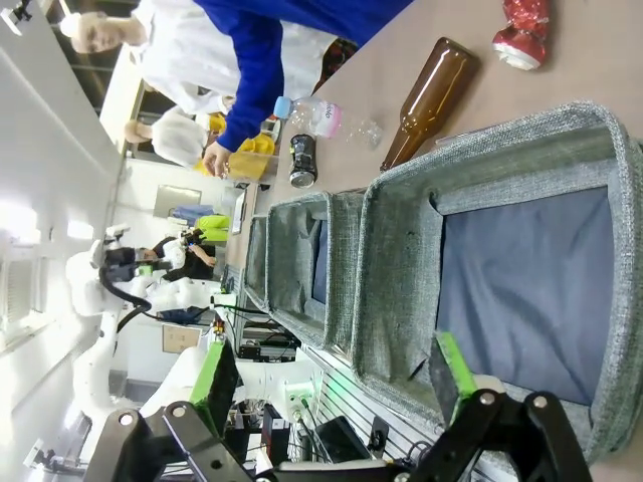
### Between the point at <42, 255> and the point at <525, 79>, which is nearer the lens?
The point at <525, 79>, it seems.

### how far away is the point at <37, 286> from the camera in this shot
In centimetres, please. A rough figure will do.
Somewhere near 257 cm.

### How far into the scene is the point at <228, 287>, counting from the camera? In centimetres, please. A rough figure will do.
It's about 274 cm away.

### Let me know the depth of the point at <597, 186>. In centimetres, please. A rough figure will do.
Maybe 21 cm.

### I'd like to know which is nearer the camera: the point at <316, 362> or the point at <147, 325>.
I'd say the point at <316, 362>.

### What's the distance between the point at <228, 287> and the point at <525, 79>? In centimetres, please. A rough figure will do.
They're about 266 cm apart.

